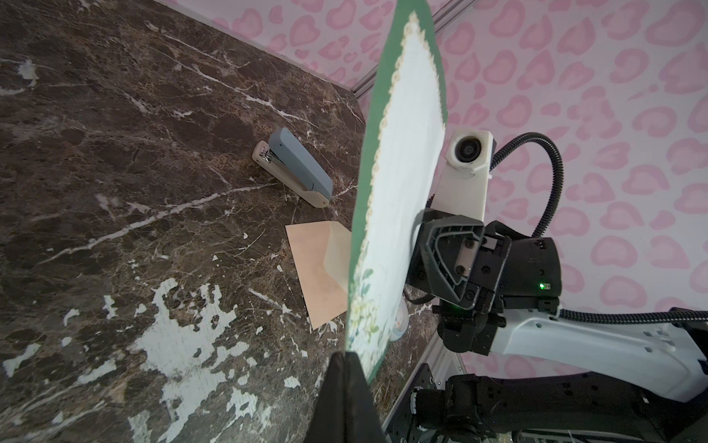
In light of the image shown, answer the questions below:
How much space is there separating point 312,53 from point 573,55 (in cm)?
58.8

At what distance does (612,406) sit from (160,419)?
0.504m

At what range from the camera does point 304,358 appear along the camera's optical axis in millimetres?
363

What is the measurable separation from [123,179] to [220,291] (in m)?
0.154

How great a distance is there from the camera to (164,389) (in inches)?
9.22

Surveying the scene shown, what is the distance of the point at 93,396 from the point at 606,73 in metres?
0.930

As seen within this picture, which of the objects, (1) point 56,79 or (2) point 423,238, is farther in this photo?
(1) point 56,79

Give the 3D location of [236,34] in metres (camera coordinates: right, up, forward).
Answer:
(-0.228, 0.339, 0.478)

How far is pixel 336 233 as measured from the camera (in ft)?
1.663

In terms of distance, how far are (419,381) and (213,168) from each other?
0.559m

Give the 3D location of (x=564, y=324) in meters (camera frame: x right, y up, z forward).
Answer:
(0.231, -0.106, 0.289)

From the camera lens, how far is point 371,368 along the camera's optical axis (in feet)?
0.385

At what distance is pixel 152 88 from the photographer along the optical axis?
313mm

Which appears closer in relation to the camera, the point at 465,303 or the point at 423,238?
the point at 423,238

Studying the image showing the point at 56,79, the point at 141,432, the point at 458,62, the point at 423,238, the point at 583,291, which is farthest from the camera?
the point at 458,62

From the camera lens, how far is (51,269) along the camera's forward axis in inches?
7.91

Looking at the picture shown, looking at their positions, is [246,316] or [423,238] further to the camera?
[246,316]

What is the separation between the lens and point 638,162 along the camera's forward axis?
21.73 inches

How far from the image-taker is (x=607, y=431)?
12.54 inches

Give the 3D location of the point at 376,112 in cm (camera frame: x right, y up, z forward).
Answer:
(0.7, 3.5, 8.8)

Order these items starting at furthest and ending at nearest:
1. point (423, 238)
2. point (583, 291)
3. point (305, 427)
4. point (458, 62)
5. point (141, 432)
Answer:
point (458, 62) → point (583, 291) → point (305, 427) → point (141, 432) → point (423, 238)

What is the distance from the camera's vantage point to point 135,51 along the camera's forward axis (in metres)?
0.310

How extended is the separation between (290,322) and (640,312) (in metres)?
0.751
